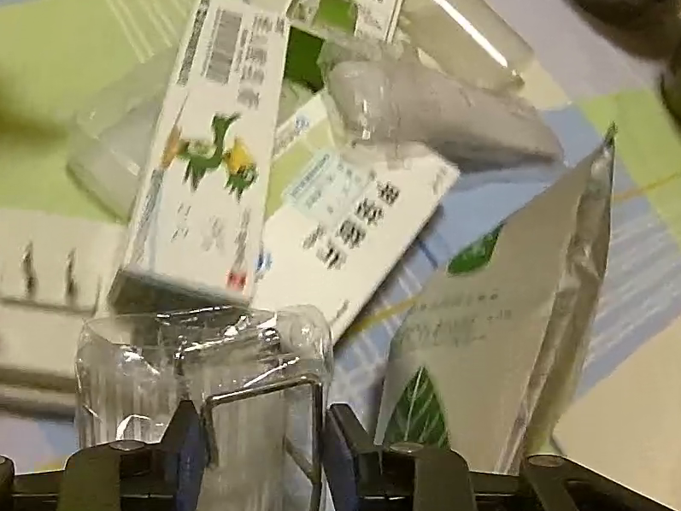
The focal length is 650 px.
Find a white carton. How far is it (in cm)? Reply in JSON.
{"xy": [192, 243], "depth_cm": 17.5}
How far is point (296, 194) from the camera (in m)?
0.235
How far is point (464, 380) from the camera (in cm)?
16.5
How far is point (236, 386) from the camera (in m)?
0.140
